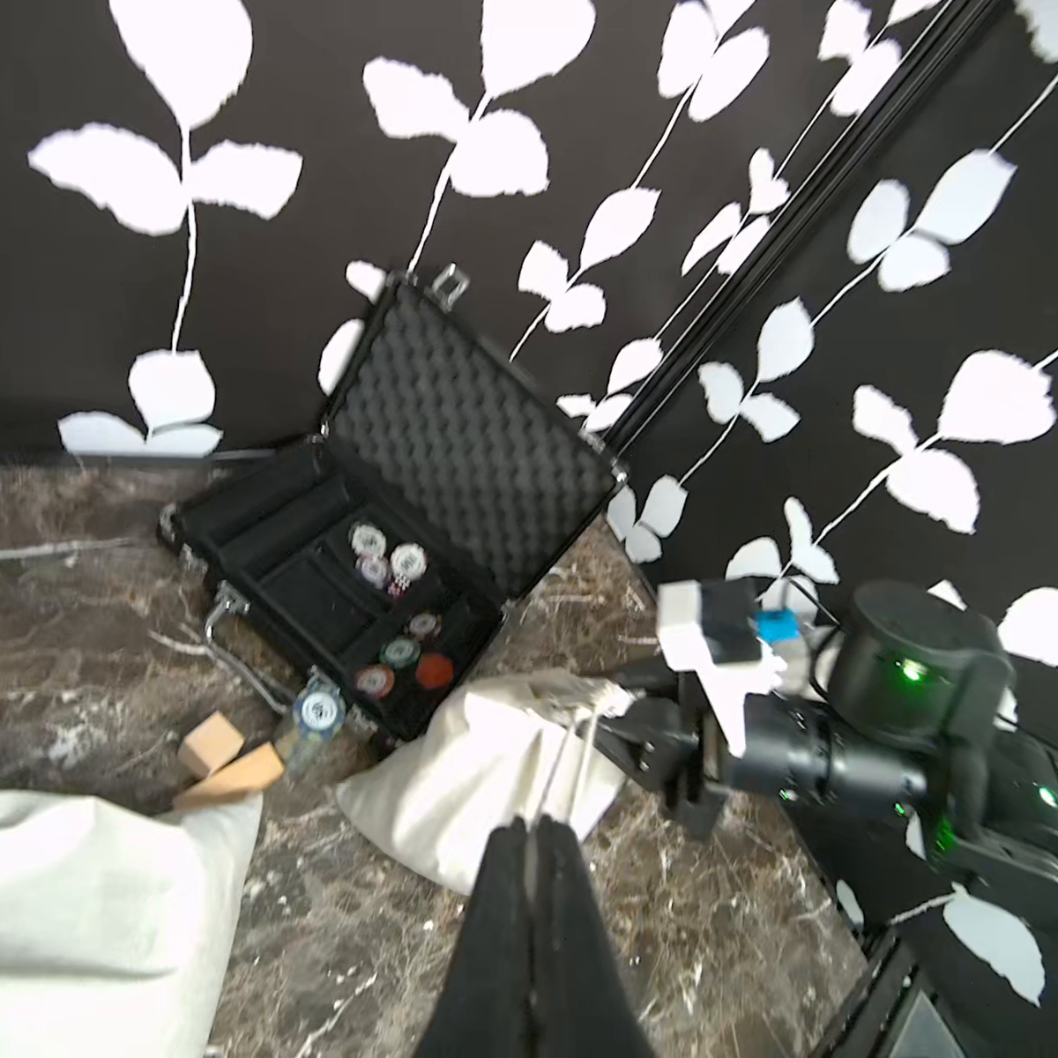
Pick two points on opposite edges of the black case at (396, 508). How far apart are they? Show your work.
Physical span ≈ 32.3 cm
Opposite edges: (274, 644), (519, 374)
Span in the image = sqrt((519 - 274)^2 + (644 - 374)^2) = 365 px
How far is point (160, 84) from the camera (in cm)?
39.6
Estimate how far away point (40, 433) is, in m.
0.543
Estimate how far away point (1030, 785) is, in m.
0.303
